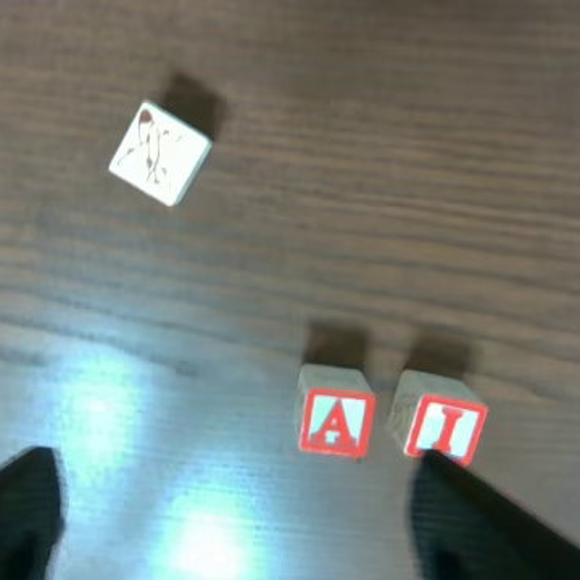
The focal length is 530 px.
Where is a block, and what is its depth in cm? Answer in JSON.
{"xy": [160, 153], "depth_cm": 20.7}
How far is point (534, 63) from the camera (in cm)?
22.3
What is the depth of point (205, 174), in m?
0.237
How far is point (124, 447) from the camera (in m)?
0.265
